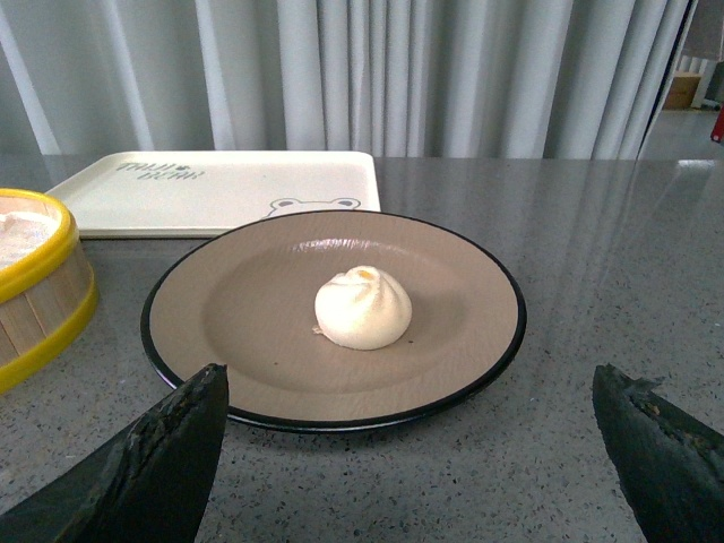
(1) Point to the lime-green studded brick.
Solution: I can't spot any lime-green studded brick.
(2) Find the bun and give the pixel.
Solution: (364, 307)
